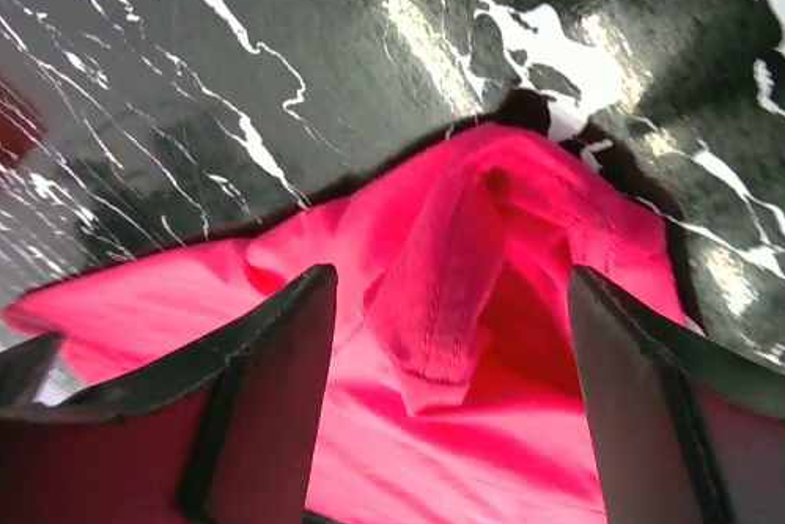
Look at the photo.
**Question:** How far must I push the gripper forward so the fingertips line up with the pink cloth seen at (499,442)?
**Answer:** Around 12 millimeters.

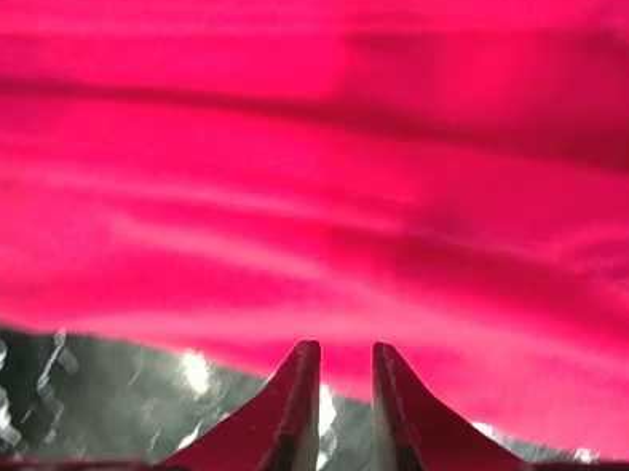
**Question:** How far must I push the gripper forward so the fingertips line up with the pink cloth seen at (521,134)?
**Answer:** Around 26 millimeters.

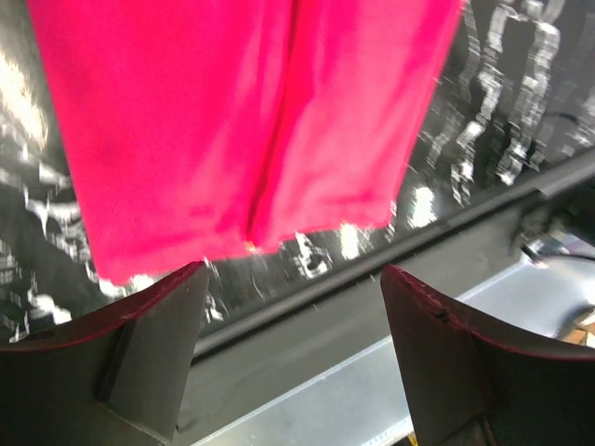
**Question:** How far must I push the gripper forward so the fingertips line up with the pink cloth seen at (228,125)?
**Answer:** Around 82 millimeters.

